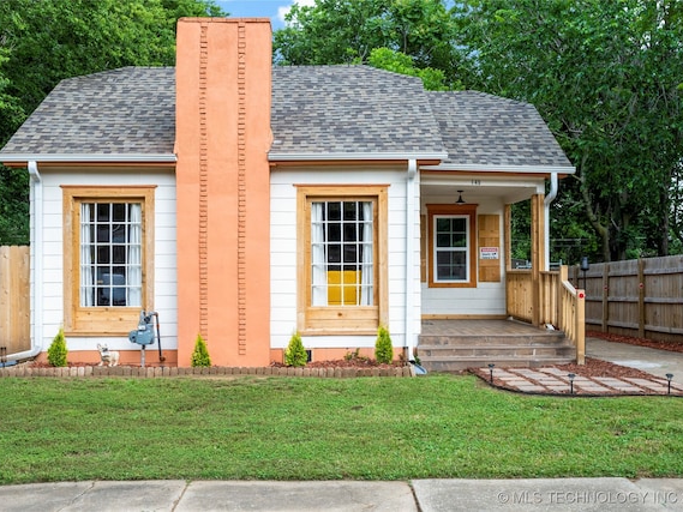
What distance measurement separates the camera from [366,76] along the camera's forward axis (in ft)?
41.2

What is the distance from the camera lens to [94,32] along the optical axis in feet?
51.8

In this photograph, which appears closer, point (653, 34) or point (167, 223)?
point (167, 223)

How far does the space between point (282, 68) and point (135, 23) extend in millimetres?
8001

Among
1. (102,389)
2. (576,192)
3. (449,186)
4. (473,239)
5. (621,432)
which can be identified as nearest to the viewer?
(621,432)

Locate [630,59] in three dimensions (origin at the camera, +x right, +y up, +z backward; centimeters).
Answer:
(697, 475, -1650)

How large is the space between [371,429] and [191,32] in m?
6.49

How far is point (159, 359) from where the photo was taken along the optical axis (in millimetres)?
9778

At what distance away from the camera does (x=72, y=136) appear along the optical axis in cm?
1017

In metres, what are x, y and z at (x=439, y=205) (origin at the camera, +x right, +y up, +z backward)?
(1.95, 1.00, -13.54)

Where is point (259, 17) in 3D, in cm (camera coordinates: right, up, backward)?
(-118, 346, -984)

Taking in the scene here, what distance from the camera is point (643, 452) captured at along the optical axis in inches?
202

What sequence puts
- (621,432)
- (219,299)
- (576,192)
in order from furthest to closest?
(576,192) → (219,299) → (621,432)

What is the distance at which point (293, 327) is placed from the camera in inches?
388

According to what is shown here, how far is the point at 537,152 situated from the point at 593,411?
5.94m

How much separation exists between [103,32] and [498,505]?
15.3 metres

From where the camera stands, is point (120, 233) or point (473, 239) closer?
point (120, 233)

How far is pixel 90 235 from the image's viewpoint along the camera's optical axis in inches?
391

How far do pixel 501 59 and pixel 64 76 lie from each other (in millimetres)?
11674

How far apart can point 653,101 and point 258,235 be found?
11944 mm

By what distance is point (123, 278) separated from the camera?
32.6ft

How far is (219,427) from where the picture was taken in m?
5.95

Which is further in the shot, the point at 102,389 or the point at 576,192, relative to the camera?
the point at 576,192
